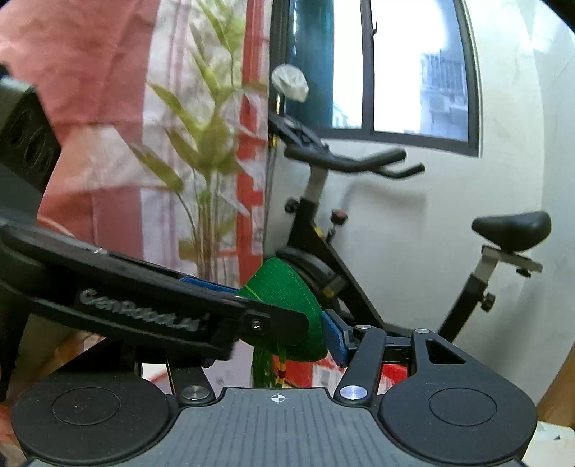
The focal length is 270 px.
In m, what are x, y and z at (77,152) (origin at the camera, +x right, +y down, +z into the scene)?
(-0.350, -0.172, 0.352)

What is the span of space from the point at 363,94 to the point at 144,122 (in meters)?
0.99

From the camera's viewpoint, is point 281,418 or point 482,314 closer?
point 281,418

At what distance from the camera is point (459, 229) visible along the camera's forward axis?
31.62 inches

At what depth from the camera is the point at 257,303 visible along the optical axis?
122 mm

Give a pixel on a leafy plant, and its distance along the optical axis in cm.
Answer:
(205, 144), 58.2 cm

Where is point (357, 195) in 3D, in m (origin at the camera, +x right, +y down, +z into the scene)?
(0.324, -0.221, 1.034)

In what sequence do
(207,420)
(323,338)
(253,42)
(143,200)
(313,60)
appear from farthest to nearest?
(313,60) → (253,42) → (143,200) → (323,338) → (207,420)

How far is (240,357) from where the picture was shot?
1.247ft

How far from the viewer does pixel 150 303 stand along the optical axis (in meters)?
0.07

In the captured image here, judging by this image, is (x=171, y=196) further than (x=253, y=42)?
No

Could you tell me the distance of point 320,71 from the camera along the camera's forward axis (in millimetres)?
1160

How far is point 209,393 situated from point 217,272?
661 mm

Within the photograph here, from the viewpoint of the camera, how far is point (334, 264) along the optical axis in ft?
2.76

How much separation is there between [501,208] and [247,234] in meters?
0.89

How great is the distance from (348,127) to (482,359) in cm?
119.1

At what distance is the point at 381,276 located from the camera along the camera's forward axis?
102.4cm

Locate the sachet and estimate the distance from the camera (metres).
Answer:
(284, 284), 0.156 metres

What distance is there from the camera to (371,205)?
1.00 meters
